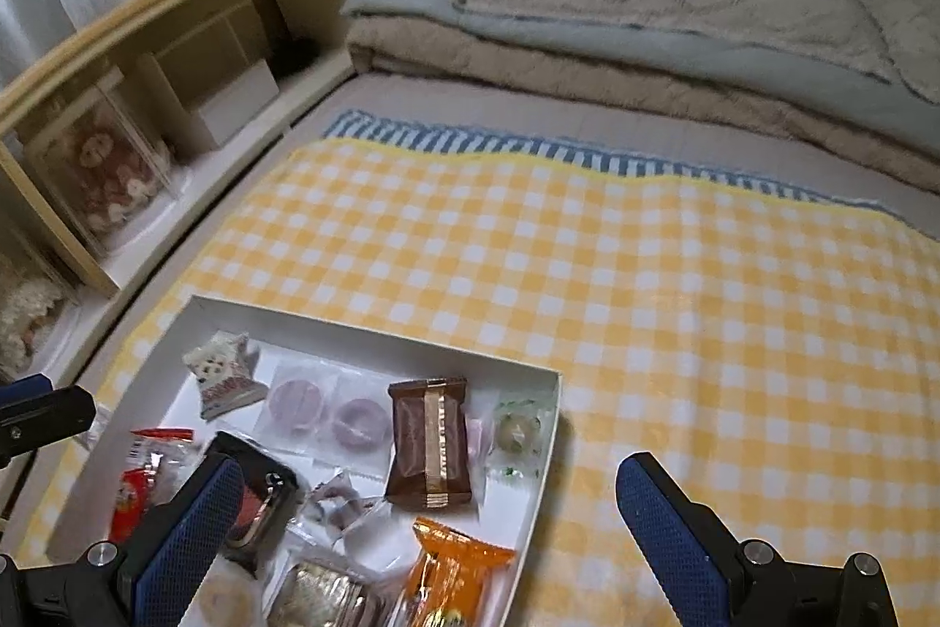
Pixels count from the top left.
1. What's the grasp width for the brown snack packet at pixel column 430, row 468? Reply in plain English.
About 45 mm, judging by the image.
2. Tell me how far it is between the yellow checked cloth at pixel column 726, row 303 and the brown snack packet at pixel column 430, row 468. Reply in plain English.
Around 261 mm.
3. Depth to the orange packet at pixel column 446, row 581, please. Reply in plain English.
Roughly 217 mm.
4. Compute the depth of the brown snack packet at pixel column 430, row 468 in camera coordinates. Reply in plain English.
Maybe 268 mm.
